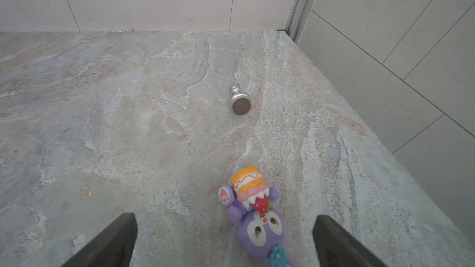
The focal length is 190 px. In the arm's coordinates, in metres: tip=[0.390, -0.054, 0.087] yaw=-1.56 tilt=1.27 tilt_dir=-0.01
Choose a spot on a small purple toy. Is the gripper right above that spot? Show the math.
Small purple toy: pixel (247, 197)
Spot straight below the gripper: (217, 259)
Error right in the image ~ 0.019 m
Error up in the image ~ 0.027 m
Image right, in the arm's axes = (cos(yaw), sin(yaw)) = (cos(-1.56), sin(-1.56)) = (0.011, -1.000)
Image up, in the arm's axes = (-sin(yaw), cos(yaw)) = (1.000, 0.011)
Move = error right * image right + error up * image up = 0.019 * (0.011, -1.000) + 0.027 * (1.000, 0.011) = (0.027, -0.019) m
New position = tip + move = (0.390, -0.054) + (0.027, -0.019) = (0.417, -0.073) m
Length of the move = sqrt(0.027**2 + (-0.019)**2) = 0.033 m
Lined up (within 0.02 m)? 0.033 >= 0.02, so no
